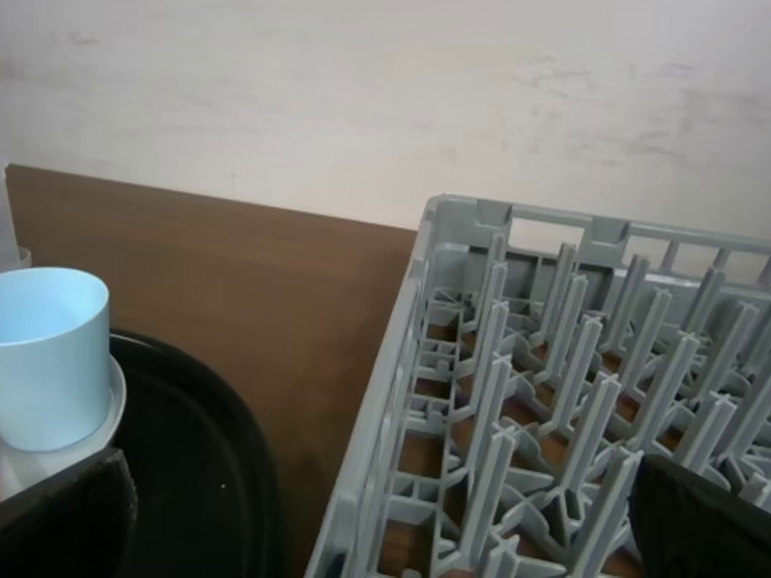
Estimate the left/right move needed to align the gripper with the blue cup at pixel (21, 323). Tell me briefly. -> 20.2 centimetres to the left, roughly.
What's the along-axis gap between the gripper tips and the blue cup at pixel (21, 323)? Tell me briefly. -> 18.3 centimetres in the pointing direction.
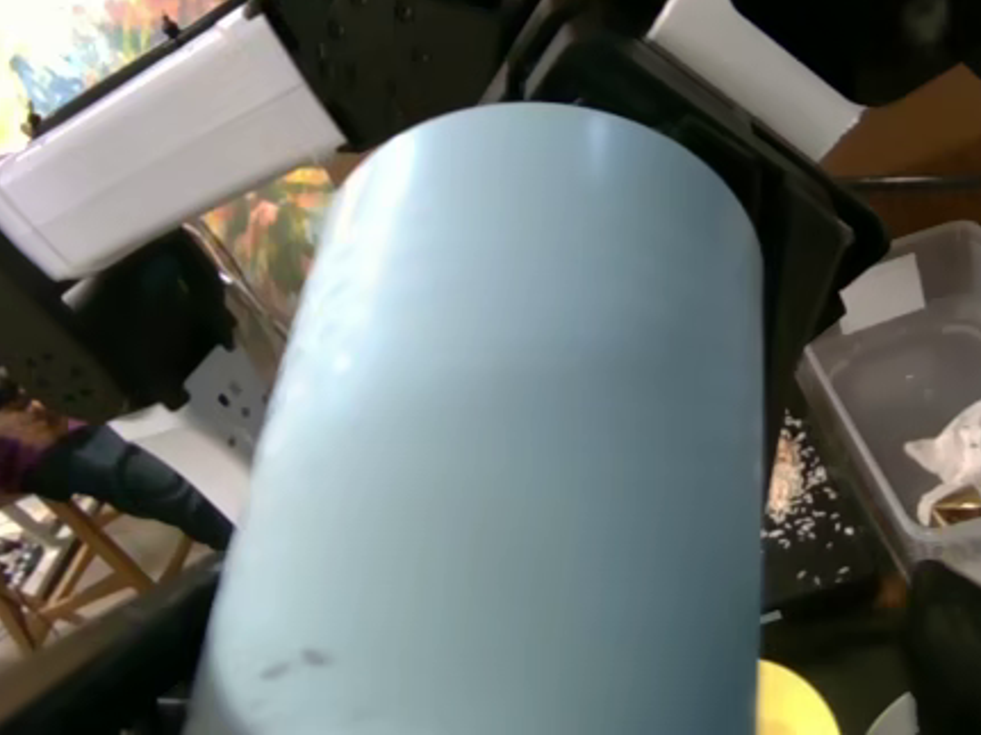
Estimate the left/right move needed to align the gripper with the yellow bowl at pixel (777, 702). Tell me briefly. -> 12.5 centimetres to the right, roughly.
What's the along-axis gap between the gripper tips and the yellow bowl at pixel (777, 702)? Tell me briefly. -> 24.4 centimetres in the pointing direction.
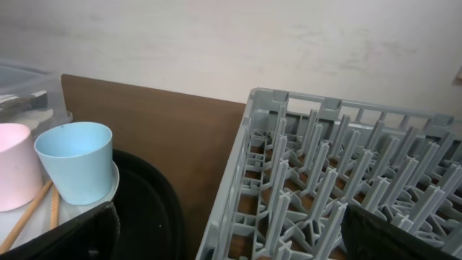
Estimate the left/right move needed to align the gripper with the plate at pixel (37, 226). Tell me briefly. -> 21.8 centimetres to the left, roughly.
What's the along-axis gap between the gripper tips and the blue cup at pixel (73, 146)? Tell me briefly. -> 18.6 centimetres in the pointing direction.
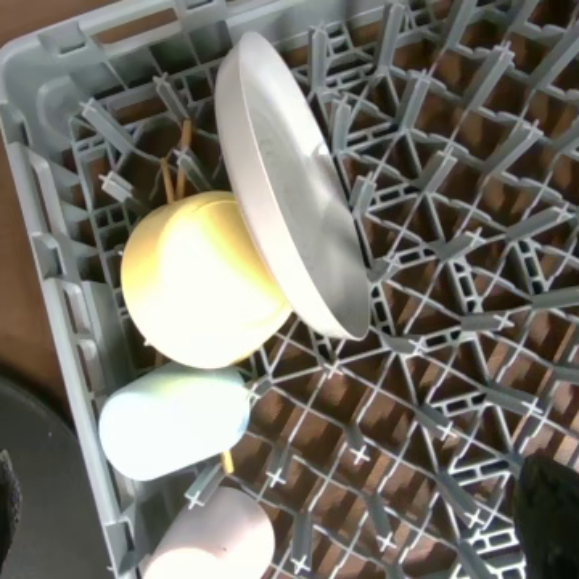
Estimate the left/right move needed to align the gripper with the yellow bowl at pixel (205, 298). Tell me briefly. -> 3.6 centimetres to the left, roughly.
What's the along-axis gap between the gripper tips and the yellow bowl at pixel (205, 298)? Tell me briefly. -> 21.2 centimetres in the pointing direction.
